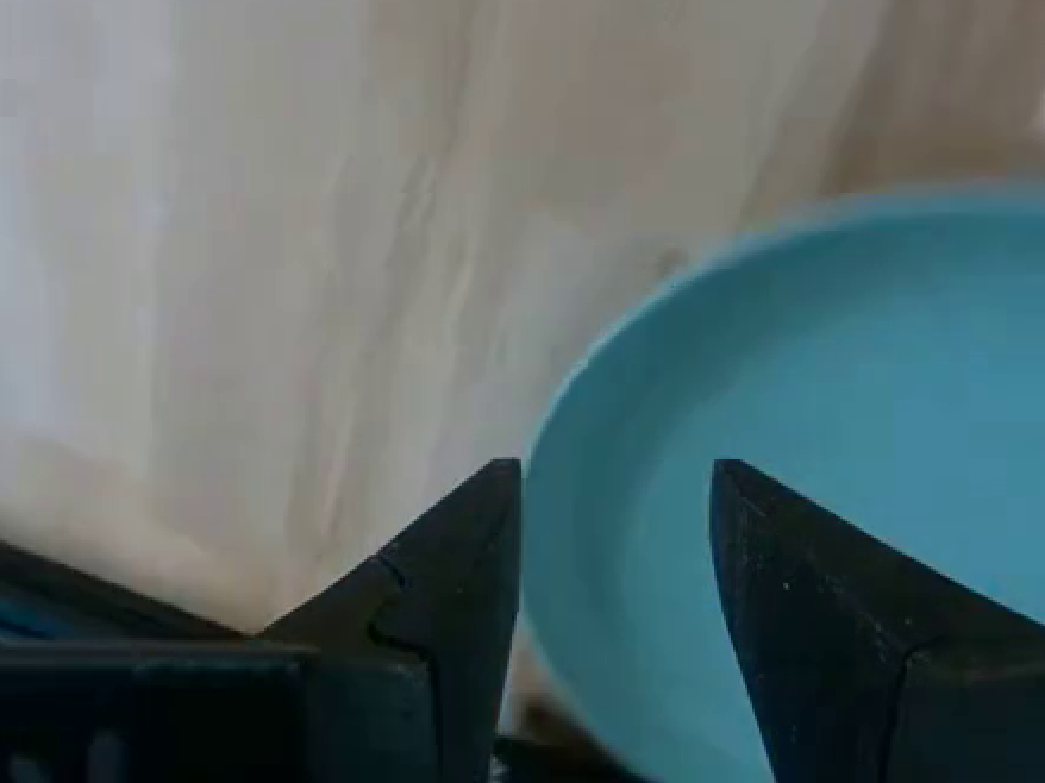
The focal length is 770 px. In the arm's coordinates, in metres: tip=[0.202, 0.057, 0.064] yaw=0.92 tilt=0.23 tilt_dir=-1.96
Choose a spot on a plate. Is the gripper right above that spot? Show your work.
Plate: at (981, 358)
Spot straight below the gripper: (668, 331)
Offset right in the picture ~ 0.068 m
Offset up in the picture ~ -0.005 m
Picture right, in the arm's axes = (cos(yaw), sin(yaw)) = (cos(0.92), sin(0.92)) = (0.606, 0.796)
Picture up, in the arm's axes = (-sin(yaw), cos(yaw)) = (-0.796, 0.606)
Move = offset right * picture right + offset up * picture up = 0.068 * (0.606, 0.796) + (-0.005) * (-0.796, 0.606) = (0.045, 0.051) m
Goal = tip + move = (0.202, 0.057) + (0.045, 0.051) = (0.247, 0.108) m
Distance to move = sqrt(0.045**2 + 0.051**2) = 0.068 m
Lined up (within 0.02 m)? 0.068 >= 0.02, so no
